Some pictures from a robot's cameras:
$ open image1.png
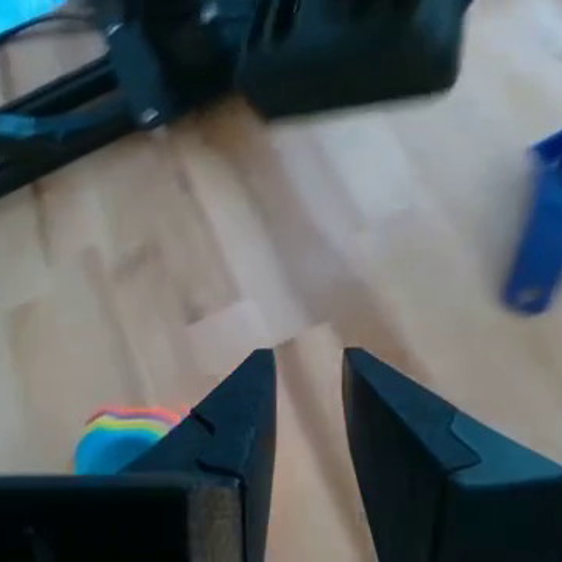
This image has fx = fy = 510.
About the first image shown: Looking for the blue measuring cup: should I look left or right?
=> right
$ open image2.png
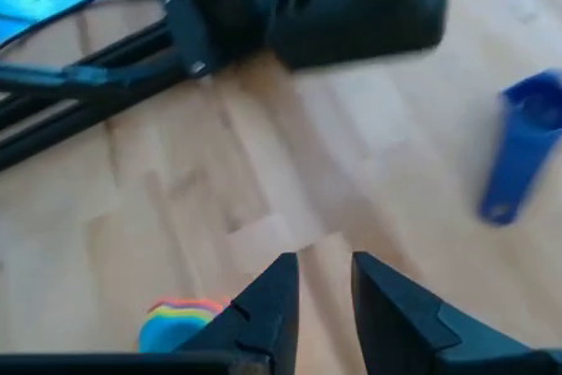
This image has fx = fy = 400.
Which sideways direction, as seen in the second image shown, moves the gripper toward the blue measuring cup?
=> right
